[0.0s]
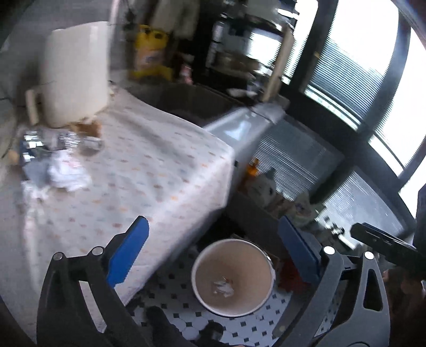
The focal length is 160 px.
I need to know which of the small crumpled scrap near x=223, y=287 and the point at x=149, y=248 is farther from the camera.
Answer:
My answer is the small crumpled scrap near x=223, y=287.
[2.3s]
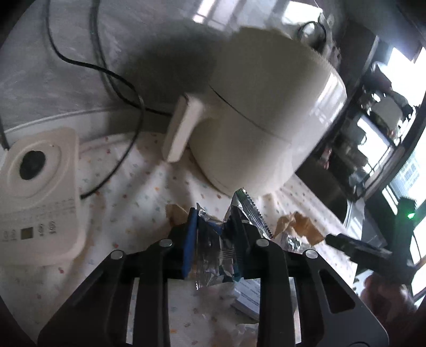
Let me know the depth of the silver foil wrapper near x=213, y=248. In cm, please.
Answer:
10.4 cm, roughly.
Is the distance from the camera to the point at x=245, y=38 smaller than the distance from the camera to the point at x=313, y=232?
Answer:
Yes
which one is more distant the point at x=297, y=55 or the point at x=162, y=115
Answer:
The point at x=162, y=115, it's more distant.
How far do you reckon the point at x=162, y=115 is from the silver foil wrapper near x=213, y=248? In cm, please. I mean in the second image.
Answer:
Around 29.3 cm.
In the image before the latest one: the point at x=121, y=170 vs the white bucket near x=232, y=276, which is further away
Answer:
The white bucket near x=232, y=276.
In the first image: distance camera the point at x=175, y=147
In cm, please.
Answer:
Estimated at 30.9 cm.
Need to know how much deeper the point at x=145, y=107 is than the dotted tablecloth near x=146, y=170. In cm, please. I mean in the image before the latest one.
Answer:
13.5 cm.
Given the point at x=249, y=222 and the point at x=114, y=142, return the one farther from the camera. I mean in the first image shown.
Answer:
The point at x=249, y=222 is more distant.
